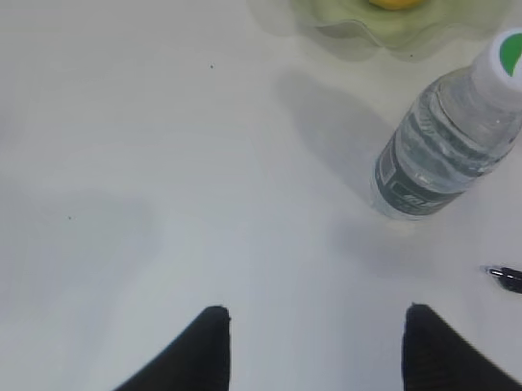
Q: Say the move that gets the fingers lined up with the bottle. A rough figure will do. Spell it out.
A: Three inches to the right, one inch up
Q: Measured only along the gripper's pointing direction, how far away from the fingertips is the bottle? A rough figure will do. Spell it out.
A: Five inches
